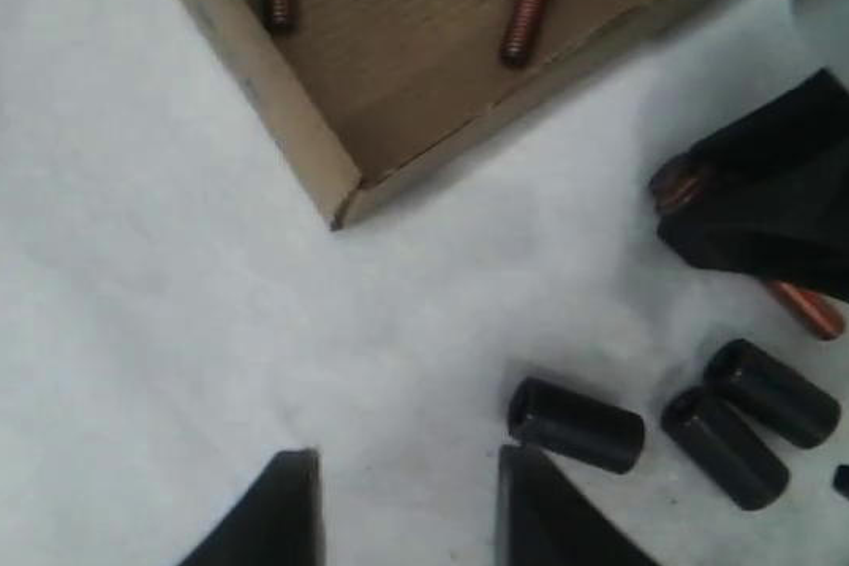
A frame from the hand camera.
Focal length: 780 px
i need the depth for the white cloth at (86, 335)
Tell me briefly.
Roughly 205 mm from the viewpoint.

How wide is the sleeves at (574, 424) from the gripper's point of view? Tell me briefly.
17 mm or so.

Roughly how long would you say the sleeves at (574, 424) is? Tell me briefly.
Approximately 38 mm.

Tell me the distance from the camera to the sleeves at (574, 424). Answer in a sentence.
The depth is 213 mm.

